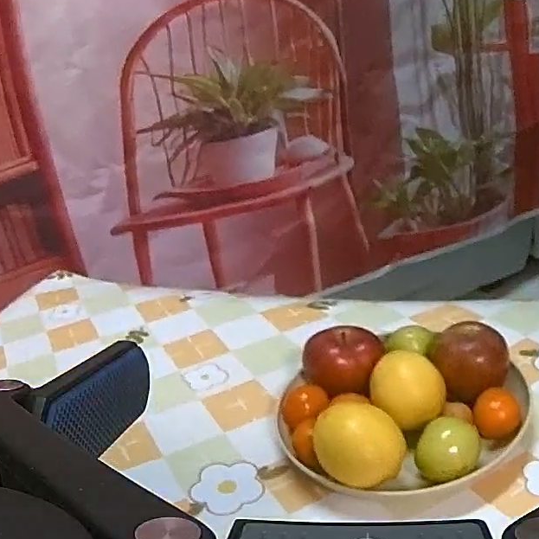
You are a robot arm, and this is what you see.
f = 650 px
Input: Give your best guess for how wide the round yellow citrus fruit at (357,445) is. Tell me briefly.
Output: The round yellow citrus fruit at (357,445): about 61 millimeters.
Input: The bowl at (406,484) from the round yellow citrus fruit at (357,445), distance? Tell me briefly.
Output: Close to 60 millimeters.
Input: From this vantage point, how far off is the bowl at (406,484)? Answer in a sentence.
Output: I'd estimate 420 millimeters.
